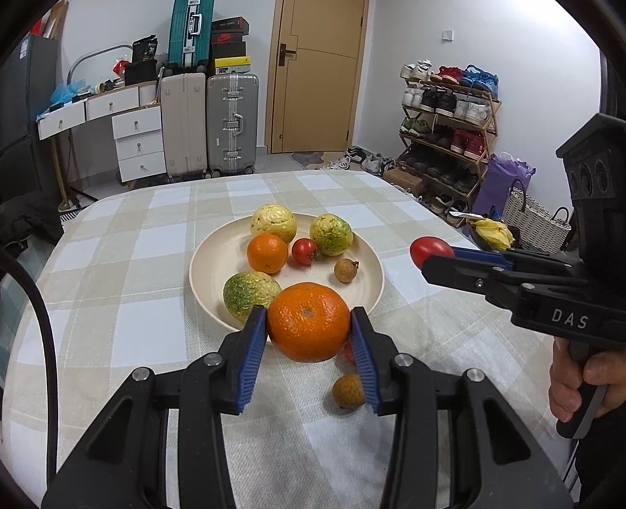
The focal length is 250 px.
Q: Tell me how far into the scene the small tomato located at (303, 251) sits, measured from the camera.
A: 264 mm.
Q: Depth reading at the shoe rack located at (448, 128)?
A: 1290 mm.
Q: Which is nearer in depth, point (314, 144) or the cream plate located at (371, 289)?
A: The cream plate located at (371, 289).
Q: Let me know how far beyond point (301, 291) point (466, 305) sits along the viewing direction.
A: 136 mm.
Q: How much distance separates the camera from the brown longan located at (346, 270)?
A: 249 mm.
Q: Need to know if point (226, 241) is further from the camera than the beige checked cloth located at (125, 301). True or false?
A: True.
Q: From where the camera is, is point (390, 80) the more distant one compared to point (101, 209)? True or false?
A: True.
